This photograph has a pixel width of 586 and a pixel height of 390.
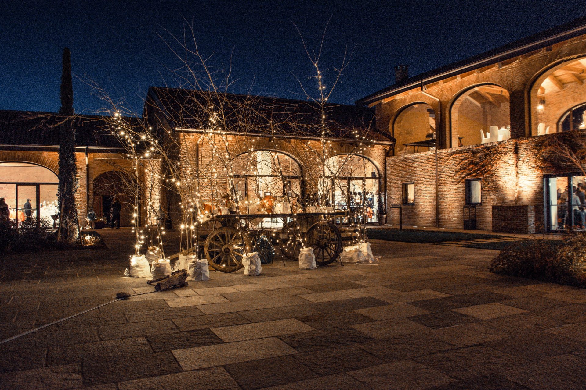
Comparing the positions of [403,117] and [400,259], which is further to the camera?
[403,117]

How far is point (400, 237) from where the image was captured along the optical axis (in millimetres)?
11914

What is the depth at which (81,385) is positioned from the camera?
8.07ft

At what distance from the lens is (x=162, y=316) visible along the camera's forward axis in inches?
155

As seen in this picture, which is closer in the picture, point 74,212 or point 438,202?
point 74,212

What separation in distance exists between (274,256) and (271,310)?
4332 millimetres

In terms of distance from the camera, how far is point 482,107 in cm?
2034

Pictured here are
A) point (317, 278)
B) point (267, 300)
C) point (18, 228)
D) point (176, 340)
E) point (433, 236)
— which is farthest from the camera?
point (433, 236)

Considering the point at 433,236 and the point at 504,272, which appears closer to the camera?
the point at 504,272

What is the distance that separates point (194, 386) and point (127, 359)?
68 cm

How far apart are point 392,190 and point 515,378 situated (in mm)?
16436

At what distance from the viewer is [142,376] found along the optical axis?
8.51 ft

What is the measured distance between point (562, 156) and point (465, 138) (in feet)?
24.8

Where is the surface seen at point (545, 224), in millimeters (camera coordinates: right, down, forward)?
(7837, 923, 13156)

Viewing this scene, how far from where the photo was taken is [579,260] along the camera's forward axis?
5.31 metres

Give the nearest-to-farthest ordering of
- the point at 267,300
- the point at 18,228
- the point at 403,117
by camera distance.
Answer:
the point at 267,300
the point at 18,228
the point at 403,117

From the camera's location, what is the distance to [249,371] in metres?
2.67

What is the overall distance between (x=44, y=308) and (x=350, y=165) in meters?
15.3

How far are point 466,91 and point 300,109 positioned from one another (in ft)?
24.5

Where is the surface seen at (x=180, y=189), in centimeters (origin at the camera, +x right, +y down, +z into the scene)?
(-179, -8, 675)

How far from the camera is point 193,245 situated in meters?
7.80

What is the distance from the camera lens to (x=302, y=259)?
22.2 ft

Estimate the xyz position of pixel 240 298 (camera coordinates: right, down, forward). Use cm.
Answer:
(-59, 115, 471)
